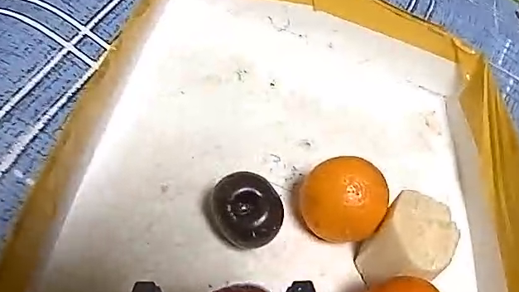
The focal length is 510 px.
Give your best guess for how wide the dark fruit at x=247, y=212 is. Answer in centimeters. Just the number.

2.8

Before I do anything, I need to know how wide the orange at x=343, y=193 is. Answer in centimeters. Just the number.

3.5

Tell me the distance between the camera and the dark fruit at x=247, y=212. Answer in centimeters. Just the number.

17.7

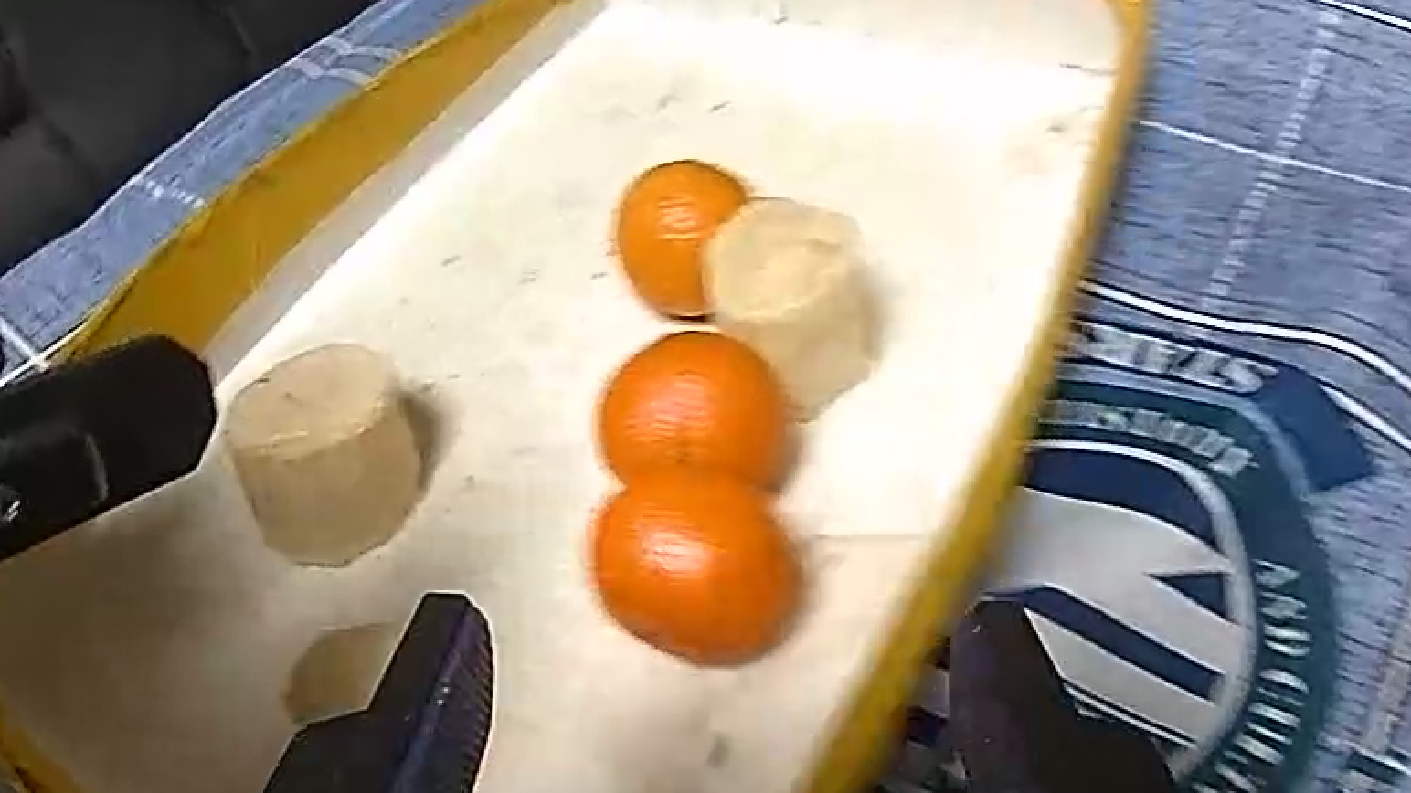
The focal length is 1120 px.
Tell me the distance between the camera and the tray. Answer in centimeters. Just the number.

31.8

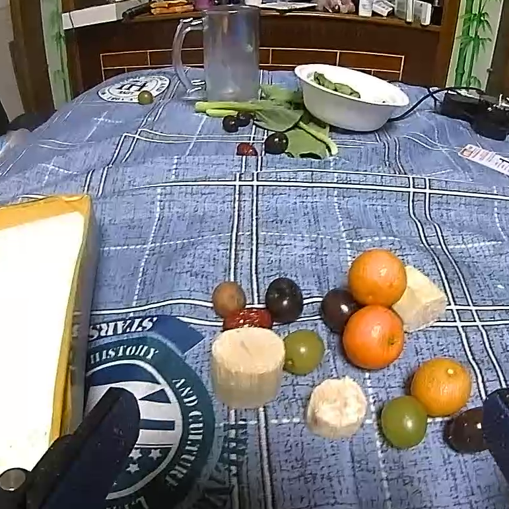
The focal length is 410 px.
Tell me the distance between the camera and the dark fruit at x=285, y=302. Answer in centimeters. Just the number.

24.4

